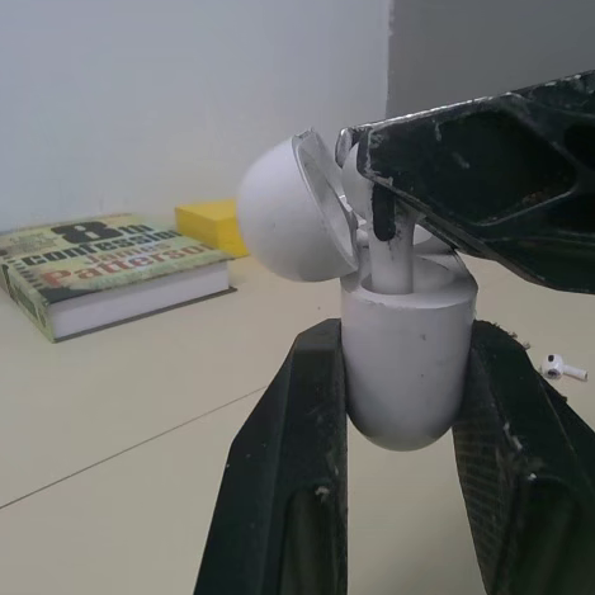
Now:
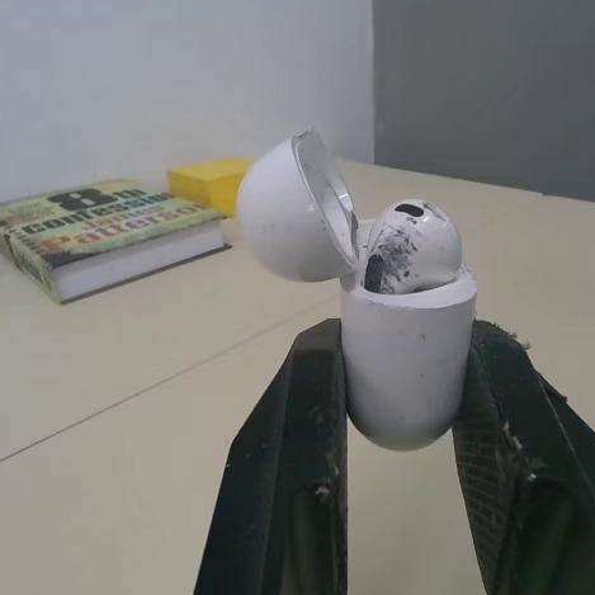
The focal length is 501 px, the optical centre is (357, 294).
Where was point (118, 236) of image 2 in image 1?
[120, 273]
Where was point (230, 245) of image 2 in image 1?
[235, 288]
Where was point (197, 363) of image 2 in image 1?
[195, 417]
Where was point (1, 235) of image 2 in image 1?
[0, 265]
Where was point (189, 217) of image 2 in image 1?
[195, 257]
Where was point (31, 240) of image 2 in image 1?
[29, 272]
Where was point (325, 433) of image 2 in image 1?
on the gripper
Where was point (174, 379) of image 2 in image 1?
[169, 435]
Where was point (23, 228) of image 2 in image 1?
[23, 260]
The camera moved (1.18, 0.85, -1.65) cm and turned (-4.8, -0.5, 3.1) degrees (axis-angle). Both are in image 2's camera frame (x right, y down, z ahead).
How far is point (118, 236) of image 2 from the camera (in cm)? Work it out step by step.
In image 1: (120, 273)
Lens distortion: small
Without the rotation = (120, 273) rotated by (4.8, 0.5, -3.1) degrees = (122, 244)
Disparity in y = 244 - 236 = 8 px, too small to triangulate
Estimated depth ≈ 44.1 cm
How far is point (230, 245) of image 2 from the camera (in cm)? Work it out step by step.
In image 1: (235, 288)
Lens distortion: small
Without the rotation = (235, 288) rotated by (4.8, 0.5, -3.1) degrees = (238, 252)
Disparity in x = 238 - 230 = 8 px, too small to triangulate
Estimated depth ≈ 50.5 cm
